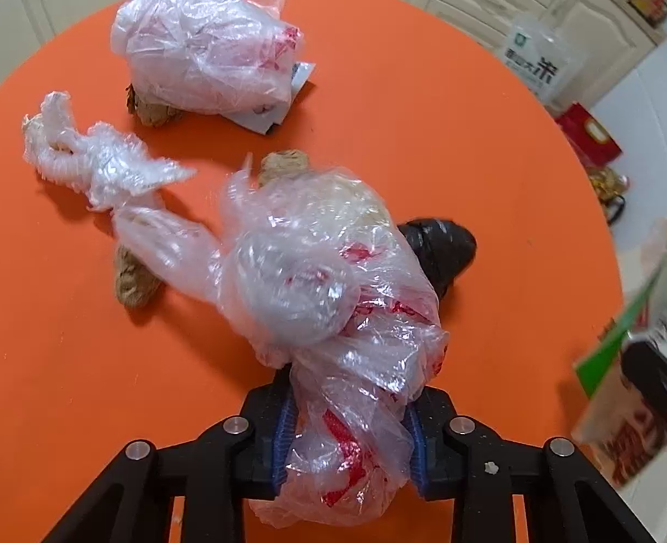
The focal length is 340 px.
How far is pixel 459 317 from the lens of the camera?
19.6cm

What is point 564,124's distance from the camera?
0.961 meters

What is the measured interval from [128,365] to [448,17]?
5.457 ft

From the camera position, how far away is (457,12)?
1.127 meters

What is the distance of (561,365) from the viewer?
0.198 meters

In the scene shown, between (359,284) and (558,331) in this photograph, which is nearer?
(359,284)

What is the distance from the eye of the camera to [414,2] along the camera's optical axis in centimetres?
117.7

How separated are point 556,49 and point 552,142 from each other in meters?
1.236

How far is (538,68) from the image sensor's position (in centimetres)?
106.8

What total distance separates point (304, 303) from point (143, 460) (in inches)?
2.32

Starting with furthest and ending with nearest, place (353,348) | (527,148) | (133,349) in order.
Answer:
(527,148), (133,349), (353,348)

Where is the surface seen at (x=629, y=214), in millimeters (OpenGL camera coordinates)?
(885, 180, -750)

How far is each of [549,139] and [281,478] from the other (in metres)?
0.348

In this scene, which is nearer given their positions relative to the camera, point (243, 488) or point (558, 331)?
point (243, 488)

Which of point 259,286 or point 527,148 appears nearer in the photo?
point 259,286

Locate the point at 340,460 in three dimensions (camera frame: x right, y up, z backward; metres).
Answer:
(0.001, -0.051, -0.084)

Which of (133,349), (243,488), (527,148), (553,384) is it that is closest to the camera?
(243,488)

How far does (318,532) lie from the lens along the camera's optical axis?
0.471ft

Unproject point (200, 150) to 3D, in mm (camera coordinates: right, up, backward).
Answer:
(-84, 77, -199)

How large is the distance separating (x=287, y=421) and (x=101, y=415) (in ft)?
0.427

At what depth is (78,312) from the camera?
0.515ft

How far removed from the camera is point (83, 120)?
0.194 meters

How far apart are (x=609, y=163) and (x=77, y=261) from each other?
4.641ft
